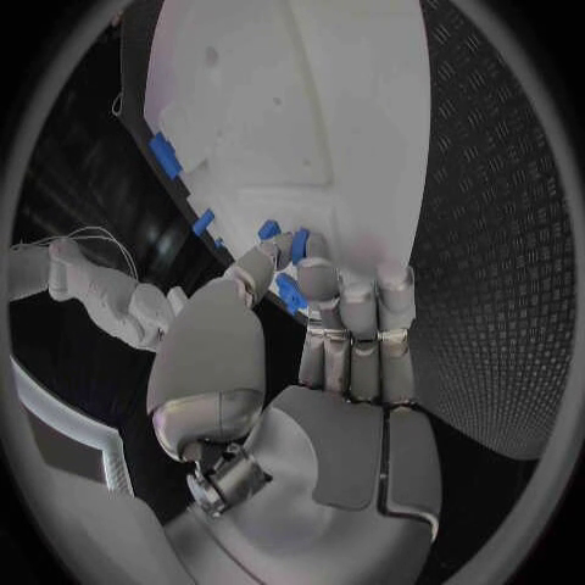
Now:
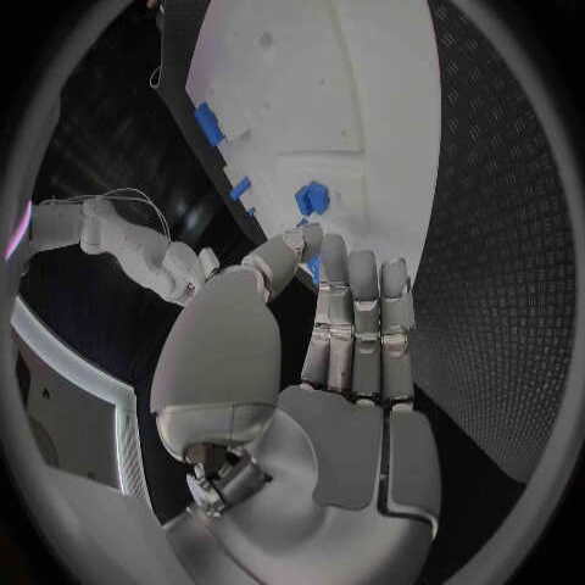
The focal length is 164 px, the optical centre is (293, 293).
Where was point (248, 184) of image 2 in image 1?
[211, 216]
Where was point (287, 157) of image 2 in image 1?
[247, 190]
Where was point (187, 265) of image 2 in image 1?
[155, 309]
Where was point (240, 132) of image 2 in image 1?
[198, 162]
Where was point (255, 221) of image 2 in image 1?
[224, 249]
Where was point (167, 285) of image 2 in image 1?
[136, 333]
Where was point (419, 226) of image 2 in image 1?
[399, 259]
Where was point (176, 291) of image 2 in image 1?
[145, 339]
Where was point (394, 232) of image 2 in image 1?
[370, 265]
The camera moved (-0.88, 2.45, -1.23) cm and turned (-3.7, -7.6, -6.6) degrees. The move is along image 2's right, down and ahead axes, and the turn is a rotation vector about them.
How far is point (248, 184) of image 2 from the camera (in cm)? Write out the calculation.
Same point in image 1: (211, 216)
Lens distortion: too large to triangulate
Depth ≈ 24.0 cm
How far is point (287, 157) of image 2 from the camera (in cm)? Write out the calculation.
Same point in image 1: (247, 190)
Lens distortion: too large to triangulate
Depth ≈ 15.6 cm
